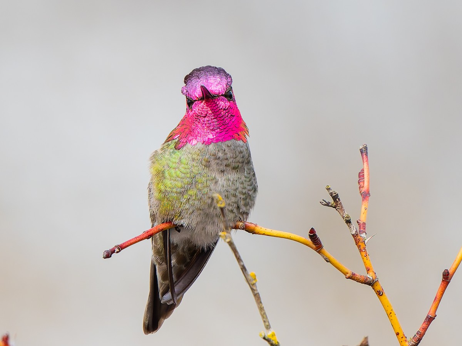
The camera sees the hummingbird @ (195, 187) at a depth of 8.4 inches.
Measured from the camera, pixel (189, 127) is 8.5 inches away.
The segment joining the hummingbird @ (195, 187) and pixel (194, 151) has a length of 0.4 inches.
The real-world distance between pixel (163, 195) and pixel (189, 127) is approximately 0.9 inches.
